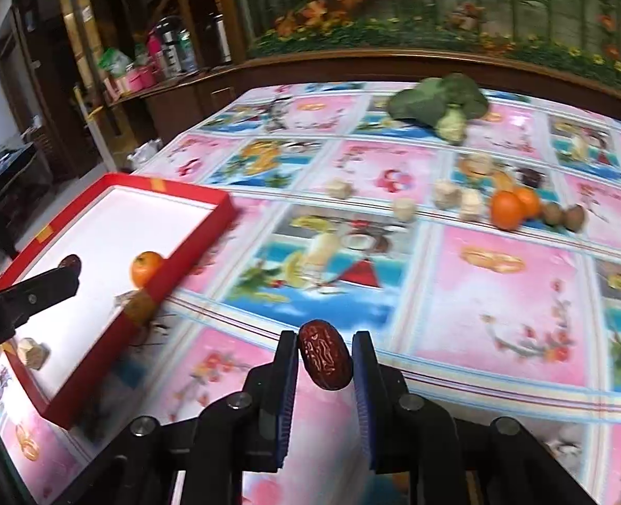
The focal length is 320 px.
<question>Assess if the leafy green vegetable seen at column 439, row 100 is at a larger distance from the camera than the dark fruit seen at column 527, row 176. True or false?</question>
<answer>true</answer>
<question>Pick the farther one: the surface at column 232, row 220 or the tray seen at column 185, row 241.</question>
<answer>the surface at column 232, row 220</answer>
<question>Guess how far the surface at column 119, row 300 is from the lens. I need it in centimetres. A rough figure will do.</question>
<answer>approx. 21 centimetres</answer>
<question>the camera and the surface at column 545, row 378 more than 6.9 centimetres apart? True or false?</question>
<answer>true</answer>
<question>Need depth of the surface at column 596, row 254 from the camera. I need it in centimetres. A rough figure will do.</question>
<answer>approx. 19 centimetres</answer>
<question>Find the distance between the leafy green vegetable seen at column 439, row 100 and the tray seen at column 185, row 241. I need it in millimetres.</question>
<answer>approx. 323 millimetres</answer>
